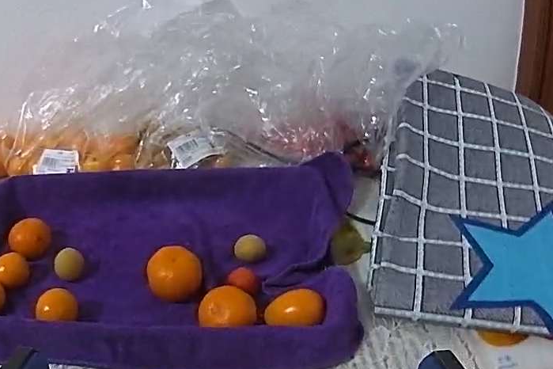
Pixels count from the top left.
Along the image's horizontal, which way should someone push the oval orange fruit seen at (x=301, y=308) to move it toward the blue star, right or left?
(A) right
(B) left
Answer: (A)
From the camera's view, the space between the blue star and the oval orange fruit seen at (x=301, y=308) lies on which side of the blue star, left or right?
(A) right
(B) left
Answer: (B)
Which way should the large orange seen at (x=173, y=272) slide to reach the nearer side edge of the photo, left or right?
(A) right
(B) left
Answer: (B)
